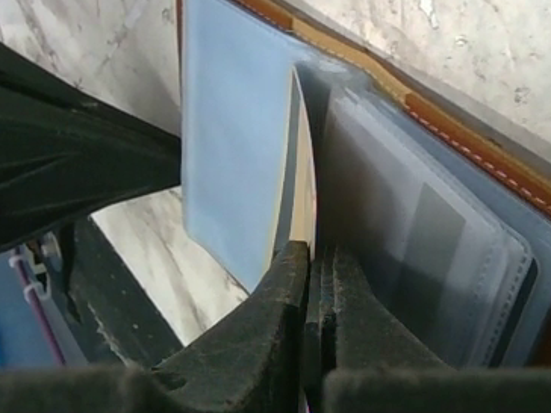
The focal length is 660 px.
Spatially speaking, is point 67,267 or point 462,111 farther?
point 67,267

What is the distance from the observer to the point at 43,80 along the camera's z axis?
216 mm

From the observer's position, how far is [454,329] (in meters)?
0.126

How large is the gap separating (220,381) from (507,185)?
0.069 metres

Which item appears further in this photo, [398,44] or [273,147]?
[273,147]

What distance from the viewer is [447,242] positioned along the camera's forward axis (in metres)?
0.124

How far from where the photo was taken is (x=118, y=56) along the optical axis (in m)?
0.279

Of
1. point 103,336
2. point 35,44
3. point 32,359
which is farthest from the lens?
point 32,359

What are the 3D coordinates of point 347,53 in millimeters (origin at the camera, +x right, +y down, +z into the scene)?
(17, -36, 151)

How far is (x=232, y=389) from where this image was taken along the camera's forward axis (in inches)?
2.84

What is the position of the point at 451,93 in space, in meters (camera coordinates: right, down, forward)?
(0.037, -0.024, 0.132)

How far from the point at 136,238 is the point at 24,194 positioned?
0.098 meters

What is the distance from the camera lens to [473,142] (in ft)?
0.404

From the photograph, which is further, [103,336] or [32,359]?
[32,359]

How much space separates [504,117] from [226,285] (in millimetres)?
149

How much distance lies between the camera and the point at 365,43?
0.493 feet

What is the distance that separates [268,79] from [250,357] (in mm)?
102

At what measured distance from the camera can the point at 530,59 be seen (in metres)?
0.115

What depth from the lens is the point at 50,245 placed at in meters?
0.432

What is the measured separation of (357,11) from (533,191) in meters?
0.062

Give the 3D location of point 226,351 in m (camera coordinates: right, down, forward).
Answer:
(-0.006, 0.018, 0.086)

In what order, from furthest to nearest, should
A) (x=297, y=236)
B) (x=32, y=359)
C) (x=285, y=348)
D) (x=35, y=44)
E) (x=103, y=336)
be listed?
(x=32, y=359), (x=103, y=336), (x=35, y=44), (x=297, y=236), (x=285, y=348)

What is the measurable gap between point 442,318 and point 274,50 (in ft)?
0.260
